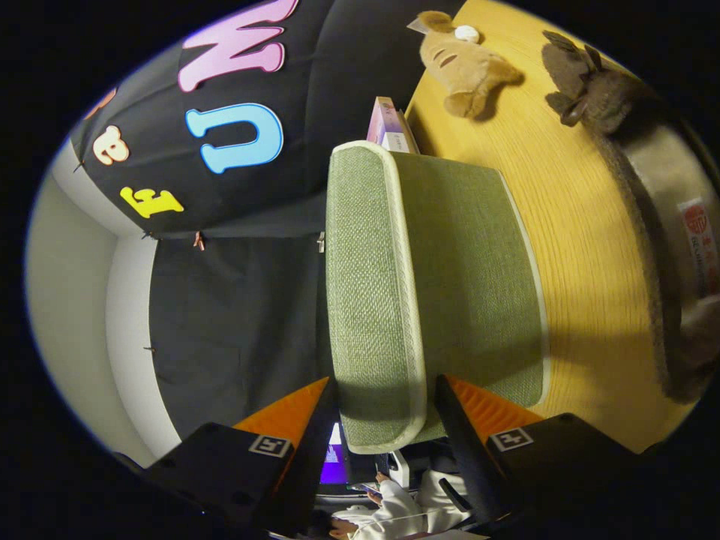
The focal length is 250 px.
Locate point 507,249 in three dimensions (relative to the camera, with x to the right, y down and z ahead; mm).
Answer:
(120, -21, 176)

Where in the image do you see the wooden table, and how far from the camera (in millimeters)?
[575, 224], 131 millimeters

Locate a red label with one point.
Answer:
(700, 244)

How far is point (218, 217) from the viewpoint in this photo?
109.8 cm

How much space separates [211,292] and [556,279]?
1.359 m

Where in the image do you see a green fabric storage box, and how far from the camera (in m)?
(470, 277), 0.163 m

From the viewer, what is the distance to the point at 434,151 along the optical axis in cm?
38.7

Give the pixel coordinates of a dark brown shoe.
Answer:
(586, 86)

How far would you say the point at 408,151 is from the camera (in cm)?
31.4

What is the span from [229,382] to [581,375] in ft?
4.357

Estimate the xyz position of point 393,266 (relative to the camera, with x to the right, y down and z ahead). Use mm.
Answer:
(19, -2, 141)

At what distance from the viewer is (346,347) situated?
0.134 m

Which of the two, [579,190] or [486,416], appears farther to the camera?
[579,190]

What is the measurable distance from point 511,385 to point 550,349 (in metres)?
0.057

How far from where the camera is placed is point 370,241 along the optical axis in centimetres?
14.8

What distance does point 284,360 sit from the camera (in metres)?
1.043

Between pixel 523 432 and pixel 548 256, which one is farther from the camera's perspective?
pixel 548 256

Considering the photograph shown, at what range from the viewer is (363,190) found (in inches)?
6.23

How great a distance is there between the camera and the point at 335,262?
0.486 ft

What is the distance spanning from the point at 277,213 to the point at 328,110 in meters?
0.681

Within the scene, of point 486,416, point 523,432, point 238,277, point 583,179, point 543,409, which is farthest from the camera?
point 238,277

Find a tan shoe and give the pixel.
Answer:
(463, 68)
